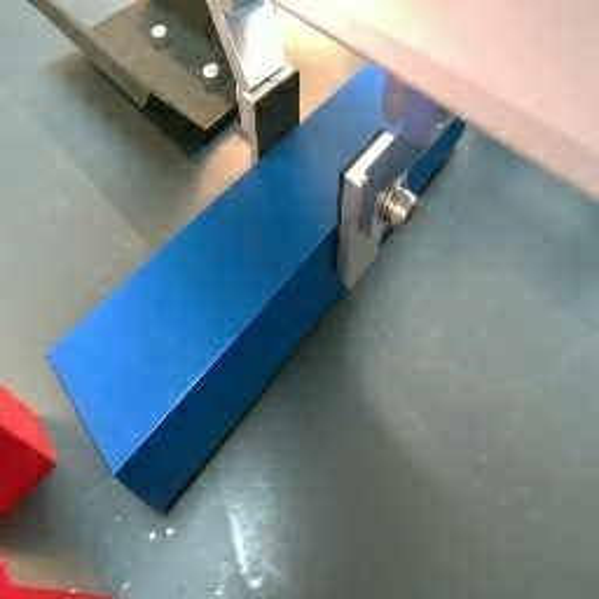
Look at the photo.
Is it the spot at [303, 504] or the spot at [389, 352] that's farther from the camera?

the spot at [389, 352]

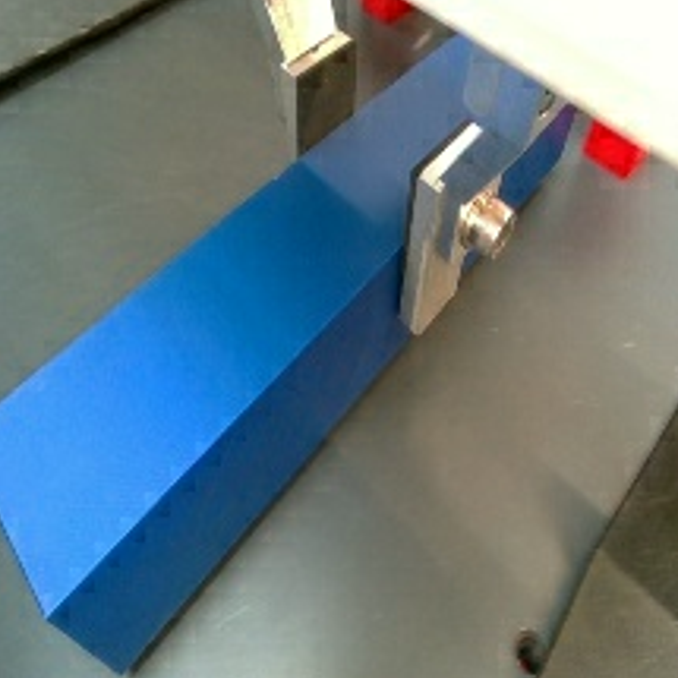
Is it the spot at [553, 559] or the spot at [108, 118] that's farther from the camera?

the spot at [108, 118]

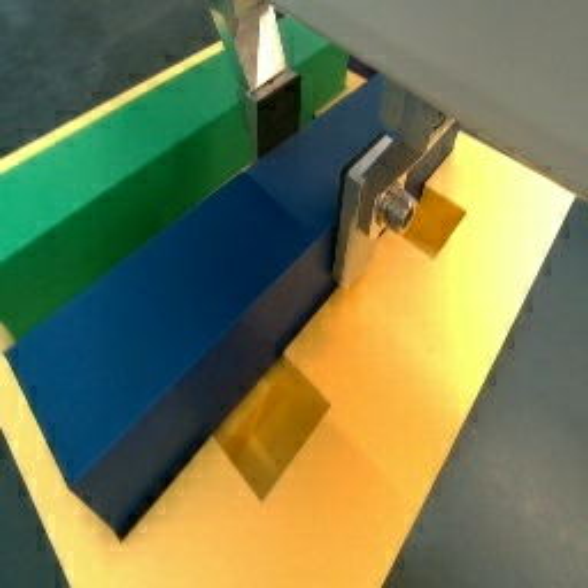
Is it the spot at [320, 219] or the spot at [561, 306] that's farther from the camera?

the spot at [561, 306]

